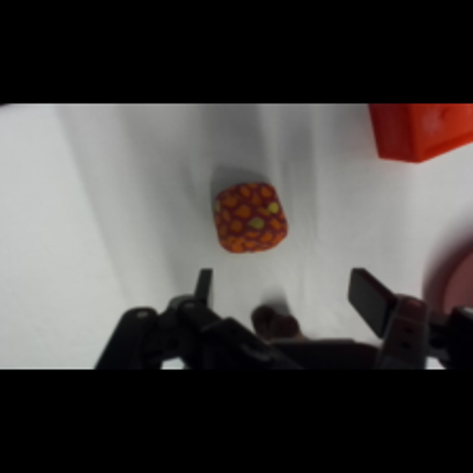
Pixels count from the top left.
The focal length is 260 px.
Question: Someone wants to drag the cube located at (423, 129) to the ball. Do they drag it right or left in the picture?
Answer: left

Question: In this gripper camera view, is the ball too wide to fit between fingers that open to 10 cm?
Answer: no

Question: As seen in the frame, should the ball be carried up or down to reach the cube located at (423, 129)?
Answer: up

